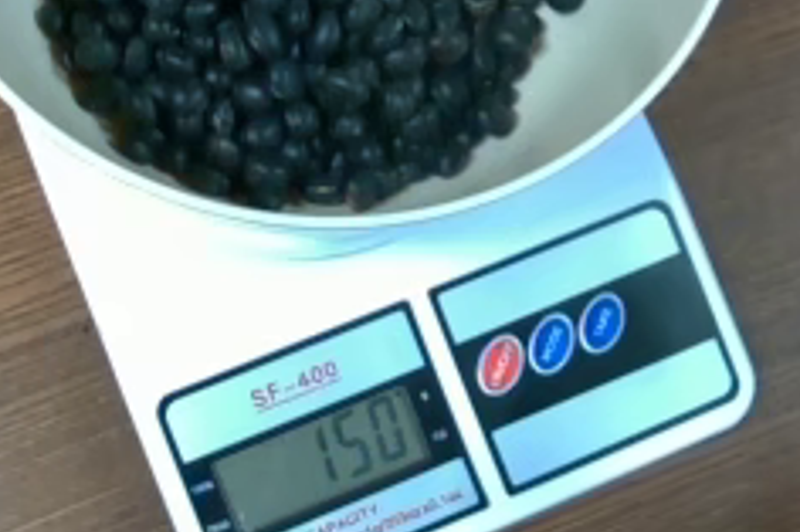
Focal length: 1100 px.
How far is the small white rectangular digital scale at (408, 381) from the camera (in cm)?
28.2
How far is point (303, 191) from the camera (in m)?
0.252
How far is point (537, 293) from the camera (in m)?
0.280
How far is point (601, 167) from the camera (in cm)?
28.5
